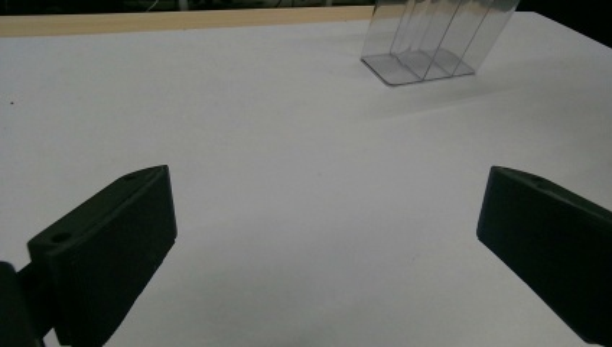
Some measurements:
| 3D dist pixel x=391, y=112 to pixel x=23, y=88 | 30 cm |
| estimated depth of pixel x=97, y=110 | 23 cm |
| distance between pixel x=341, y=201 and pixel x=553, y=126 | 25 cm |
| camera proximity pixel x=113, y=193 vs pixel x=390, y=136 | pixel x=113, y=193 |
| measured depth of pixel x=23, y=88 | 24 cm |
